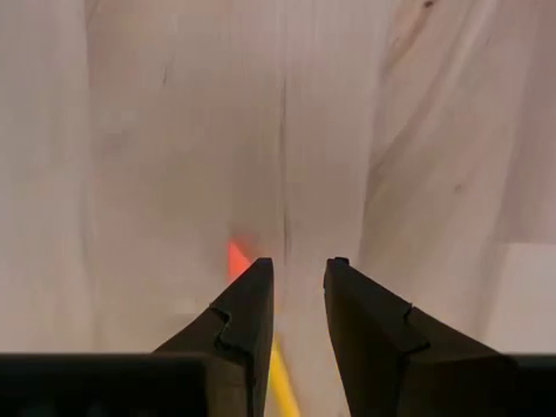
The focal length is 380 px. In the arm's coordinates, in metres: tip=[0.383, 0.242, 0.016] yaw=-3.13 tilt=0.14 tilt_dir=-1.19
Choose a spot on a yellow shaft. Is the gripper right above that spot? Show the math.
Yellow shaft: pixel (280, 376)
Spot straight below the gripper: (299, 246)
Error right in the picture ~ -0.006 m
Error up in the picture ~ -0.052 m
Picture right, in the arm's axes = (cos(yaw), sin(yaw)) = (cos(-3.13), sin(-3.13)) = (-1.000, -0.012)
Picture up, in the arm's axes = (-sin(yaw), cos(yaw)) = (0.012, -1.000)
Move = error right * picture right + error up * picture up = -0.006 * (-1.000, -0.012) + (-0.052) * (0.012, -1.000) = (0.005, 0.052) m
New position = tip + move = (0.383, 0.242) + (0.005, 0.052) = (0.388, 0.294) m
Length of the move = sqrt(0.005**2 + 0.052**2) = 0.052 m
Lined up (within 0.02 m)? 0.052 >= 0.02, so no
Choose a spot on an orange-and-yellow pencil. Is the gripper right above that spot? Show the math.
Orange-and-yellow pencil: pixel (237, 259)
Spot straight below the gripper: (299, 246)
Error right in the picture ~ -0.022 m
Error up in the picture ~ -0.005 m
Picture right, in the arm's axes = (cos(yaw), sin(yaw)) = (cos(-3.13), sin(-3.13)) = (-1.000, -0.012)
Picture up, in the arm's axes = (-sin(yaw), cos(yaw)) = (0.012, -1.000)
Move = error right * picture right + error up * picture up = -0.022 * (-1.000, -0.012) + (-0.005) * (0.012, -1.000) = (0.022, 0.005) m
New position = tip + move = (0.383, 0.242) + (0.022, 0.005) = (0.405, 0.247) m
Length of the move = sqrt(0.022**2 + 0.005**2) = 0.023 m
Lined up (within 0.02 m)? 0.023 >= 0.02, so no
